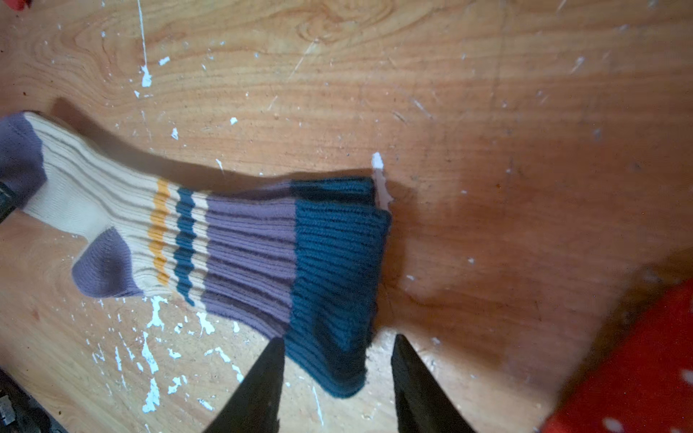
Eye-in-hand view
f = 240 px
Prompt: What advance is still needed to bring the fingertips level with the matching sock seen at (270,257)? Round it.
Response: About 0.04 m along the axis.

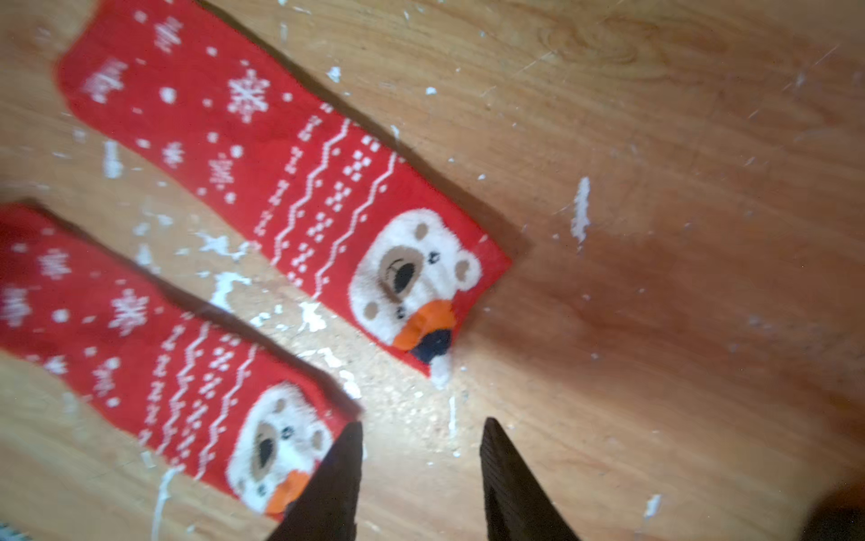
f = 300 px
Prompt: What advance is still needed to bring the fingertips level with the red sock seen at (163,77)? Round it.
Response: About 0.12 m along the axis.

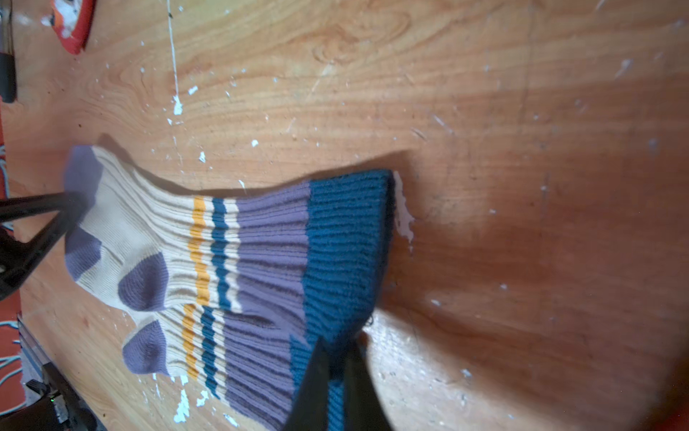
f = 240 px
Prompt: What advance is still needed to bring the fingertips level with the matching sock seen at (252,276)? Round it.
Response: About 0.05 m along the axis.

